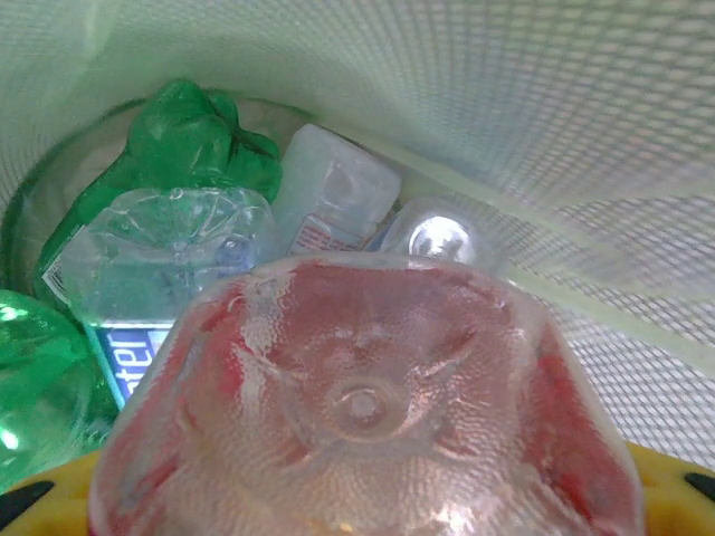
Please report the distance between the lens and the green bottle at x=191, y=146.
(A) 28.4 centimetres
(B) 16.2 centimetres
B
Please report the distance between the lens and pixel x=160, y=203.
(A) 15.4 centimetres
(B) 25.3 centimetres
A
Please report the distance between the lens and pixel x=600, y=307.
(A) 19.1 centimetres
(B) 12.9 centimetres
(C) 28.4 centimetres
(D) 8.7 centimetres
B
Please report the distance between the lens and pixel x=470, y=188.
(A) 5.8 centimetres
(B) 14.7 centimetres
(C) 23.3 centimetres
(D) 9.2 centimetres
B
Please report the distance between the lens and pixel x=177, y=146.
(A) 16.1 centimetres
(B) 25.8 centimetres
A
Please report the distance between the lens and pixel x=594, y=273.
(A) 12.1 centimetres
(B) 24.1 centimetres
(C) 48.0 centimetres
A
